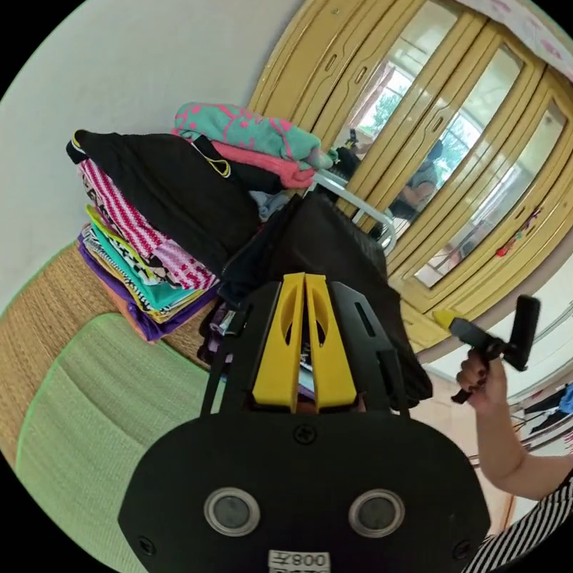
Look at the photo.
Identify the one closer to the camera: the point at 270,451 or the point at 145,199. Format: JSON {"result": "point at 270,451"}
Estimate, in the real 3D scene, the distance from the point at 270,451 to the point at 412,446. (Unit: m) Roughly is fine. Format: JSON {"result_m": 0.04}
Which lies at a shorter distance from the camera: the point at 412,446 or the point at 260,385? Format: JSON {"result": "point at 412,446"}
